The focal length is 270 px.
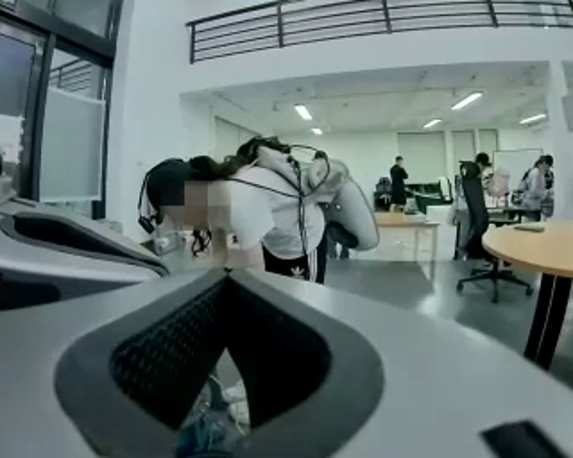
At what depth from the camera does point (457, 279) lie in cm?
280.1

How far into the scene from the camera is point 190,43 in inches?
140.81

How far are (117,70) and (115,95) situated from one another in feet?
1.144

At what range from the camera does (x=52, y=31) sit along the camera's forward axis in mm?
1607

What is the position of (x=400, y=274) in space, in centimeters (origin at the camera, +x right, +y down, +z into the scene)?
(125.0, 53.6, 310.6)

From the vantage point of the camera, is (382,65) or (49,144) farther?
(382,65)

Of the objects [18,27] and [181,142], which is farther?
[181,142]

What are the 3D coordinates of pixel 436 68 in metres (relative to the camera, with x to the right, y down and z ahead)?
(2.067, -1.912, 3.014)

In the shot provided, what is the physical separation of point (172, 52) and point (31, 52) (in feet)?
7.333

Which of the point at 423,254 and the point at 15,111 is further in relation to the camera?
the point at 423,254

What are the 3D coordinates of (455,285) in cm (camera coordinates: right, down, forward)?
(166.0, 62.2, 267.4)

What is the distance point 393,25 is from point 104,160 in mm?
4268

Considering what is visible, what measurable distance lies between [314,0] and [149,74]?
2.692m

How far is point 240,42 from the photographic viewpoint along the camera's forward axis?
3.408 m

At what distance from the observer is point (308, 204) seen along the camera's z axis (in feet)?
3.450

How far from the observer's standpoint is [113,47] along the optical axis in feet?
8.105

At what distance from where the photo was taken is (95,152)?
2.735 m

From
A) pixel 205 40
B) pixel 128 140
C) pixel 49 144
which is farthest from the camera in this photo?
pixel 205 40

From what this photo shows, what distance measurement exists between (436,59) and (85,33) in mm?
4397

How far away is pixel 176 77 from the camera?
352.7 cm

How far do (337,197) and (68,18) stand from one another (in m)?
3.569

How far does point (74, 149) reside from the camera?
242.5 centimetres

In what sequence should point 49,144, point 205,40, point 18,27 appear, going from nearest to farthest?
1. point 18,27
2. point 49,144
3. point 205,40
